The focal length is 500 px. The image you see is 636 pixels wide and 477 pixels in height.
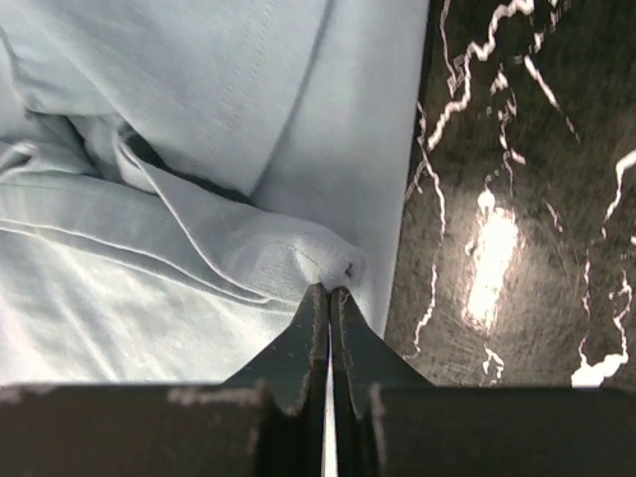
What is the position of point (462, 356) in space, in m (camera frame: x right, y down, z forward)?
(0.062, 0.050, 0.212)

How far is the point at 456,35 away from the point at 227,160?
9.7 centimetres

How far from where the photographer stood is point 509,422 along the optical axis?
0.032 metres

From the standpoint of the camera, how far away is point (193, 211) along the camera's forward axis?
0.628ft

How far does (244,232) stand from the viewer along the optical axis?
188mm

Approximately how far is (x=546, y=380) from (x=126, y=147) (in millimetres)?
196

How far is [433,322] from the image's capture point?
0.210 metres

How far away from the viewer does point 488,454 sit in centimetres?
3.1

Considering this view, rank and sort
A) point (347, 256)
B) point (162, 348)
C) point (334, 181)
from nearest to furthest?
1. point (347, 256)
2. point (334, 181)
3. point (162, 348)

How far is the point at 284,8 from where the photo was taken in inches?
6.72

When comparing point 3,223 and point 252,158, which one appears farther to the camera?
point 3,223

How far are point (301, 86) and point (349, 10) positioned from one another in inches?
1.23

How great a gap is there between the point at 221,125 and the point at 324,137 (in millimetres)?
41

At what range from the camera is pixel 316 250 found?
170 mm

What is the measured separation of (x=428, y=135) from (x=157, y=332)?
6.07 inches

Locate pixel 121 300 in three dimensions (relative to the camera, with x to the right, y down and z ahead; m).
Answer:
(-0.093, 0.029, 0.241)

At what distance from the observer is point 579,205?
168 mm

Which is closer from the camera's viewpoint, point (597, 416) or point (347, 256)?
point (597, 416)

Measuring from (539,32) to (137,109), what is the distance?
14.9cm

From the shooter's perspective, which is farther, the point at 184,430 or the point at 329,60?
the point at 329,60

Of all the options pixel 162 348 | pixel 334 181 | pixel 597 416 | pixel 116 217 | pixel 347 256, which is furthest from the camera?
pixel 162 348

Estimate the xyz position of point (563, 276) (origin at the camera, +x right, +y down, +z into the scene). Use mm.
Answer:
(91, 14, 181)

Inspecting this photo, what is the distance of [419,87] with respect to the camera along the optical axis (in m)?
0.172
